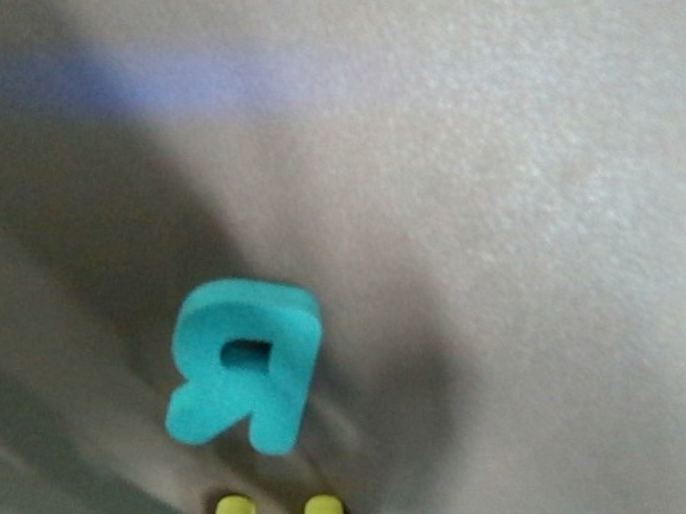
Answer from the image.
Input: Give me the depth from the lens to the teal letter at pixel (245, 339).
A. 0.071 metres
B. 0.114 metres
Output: B
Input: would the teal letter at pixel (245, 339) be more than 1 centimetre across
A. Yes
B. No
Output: A
